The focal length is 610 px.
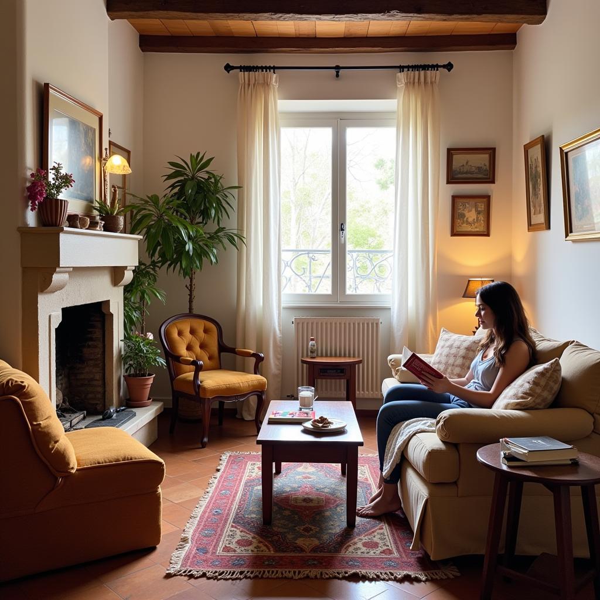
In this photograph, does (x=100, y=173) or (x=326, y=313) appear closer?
(x=100, y=173)

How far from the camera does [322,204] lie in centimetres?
560

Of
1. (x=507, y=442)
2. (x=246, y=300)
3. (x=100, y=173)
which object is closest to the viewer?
(x=507, y=442)

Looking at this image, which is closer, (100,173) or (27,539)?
(27,539)

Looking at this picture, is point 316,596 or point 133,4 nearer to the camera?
point 316,596

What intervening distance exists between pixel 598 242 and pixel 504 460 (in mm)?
1981

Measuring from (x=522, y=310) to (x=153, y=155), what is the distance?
3639 mm

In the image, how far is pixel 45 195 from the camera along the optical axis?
124 inches

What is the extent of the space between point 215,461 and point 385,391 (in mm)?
1246

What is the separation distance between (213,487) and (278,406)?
23.9 inches

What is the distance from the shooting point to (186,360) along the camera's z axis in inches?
179

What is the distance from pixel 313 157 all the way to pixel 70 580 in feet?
13.4

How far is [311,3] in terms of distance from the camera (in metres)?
4.51

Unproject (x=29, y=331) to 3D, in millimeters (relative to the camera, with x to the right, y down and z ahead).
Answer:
(-1374, 162, 3092)

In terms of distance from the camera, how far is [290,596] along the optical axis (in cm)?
243

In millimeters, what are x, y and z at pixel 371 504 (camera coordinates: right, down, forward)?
(379, 1086, 3244)

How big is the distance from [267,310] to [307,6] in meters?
2.41

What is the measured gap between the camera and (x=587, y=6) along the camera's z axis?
3.74 metres

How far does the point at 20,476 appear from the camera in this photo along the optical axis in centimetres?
251

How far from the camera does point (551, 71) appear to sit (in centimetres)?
437

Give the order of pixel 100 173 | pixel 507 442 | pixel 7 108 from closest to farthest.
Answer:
pixel 507 442 → pixel 7 108 → pixel 100 173

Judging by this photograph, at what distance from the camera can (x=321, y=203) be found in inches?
220

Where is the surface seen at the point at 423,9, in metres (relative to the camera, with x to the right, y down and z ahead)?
(0.91, -2.13, 4.47)
